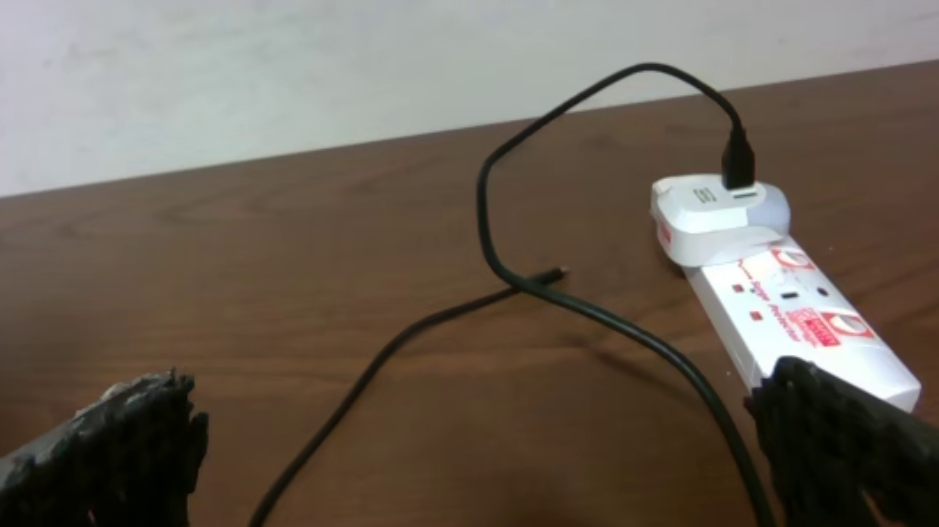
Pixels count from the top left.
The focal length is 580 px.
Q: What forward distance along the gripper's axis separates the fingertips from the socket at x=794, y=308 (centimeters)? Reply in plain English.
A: Something like 17.1 centimetres.
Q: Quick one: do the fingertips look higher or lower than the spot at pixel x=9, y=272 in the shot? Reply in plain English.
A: In the shot, the fingertips appear lower than the spot at pixel x=9, y=272.
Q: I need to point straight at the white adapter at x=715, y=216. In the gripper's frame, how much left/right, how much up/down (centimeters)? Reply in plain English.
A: To center the white adapter at x=715, y=216 on the tool axis, the gripper moves 13.9 centimetres right and 6.2 centimetres down.
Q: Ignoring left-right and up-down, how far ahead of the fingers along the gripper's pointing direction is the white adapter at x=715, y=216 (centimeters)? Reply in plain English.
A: 21.7 centimetres along the approach axis.
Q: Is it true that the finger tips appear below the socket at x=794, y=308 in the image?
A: Yes.
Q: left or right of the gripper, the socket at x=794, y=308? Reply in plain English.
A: I'm going with right.
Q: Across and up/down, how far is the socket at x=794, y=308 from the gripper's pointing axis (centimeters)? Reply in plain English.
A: The in-plane displacement from the gripper axis to the socket at x=794, y=308 amounts to 16.6 centimetres right and 9.2 centimetres down.
